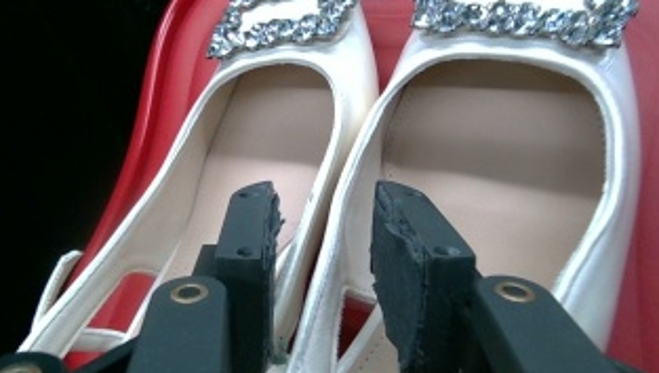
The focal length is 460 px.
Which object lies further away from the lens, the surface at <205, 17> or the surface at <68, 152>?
the surface at <68, 152>

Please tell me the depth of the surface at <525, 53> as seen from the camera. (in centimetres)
about 14.2 centimeters

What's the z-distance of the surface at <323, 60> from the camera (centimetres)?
about 15.6 centimeters

